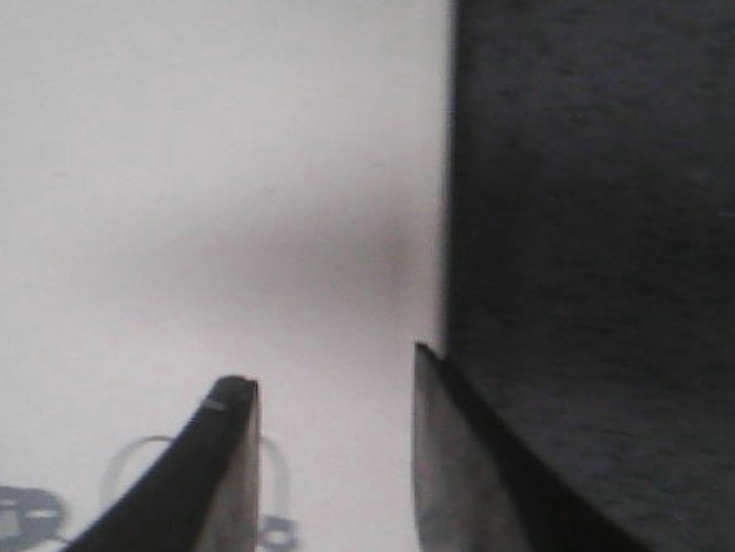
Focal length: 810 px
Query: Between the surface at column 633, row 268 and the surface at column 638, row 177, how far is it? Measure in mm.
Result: 23 millimeters
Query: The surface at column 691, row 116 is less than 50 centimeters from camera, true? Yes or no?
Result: Yes
